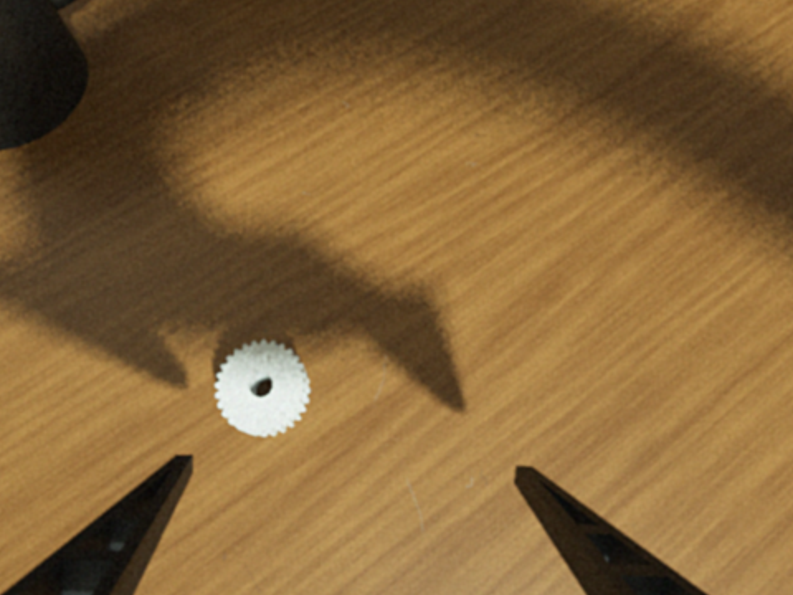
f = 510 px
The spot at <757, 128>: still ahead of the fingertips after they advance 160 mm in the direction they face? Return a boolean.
False
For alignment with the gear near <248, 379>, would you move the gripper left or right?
Left.
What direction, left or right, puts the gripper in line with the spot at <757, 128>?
Right.
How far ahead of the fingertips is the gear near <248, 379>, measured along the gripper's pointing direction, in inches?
Approximately 1.2 in.
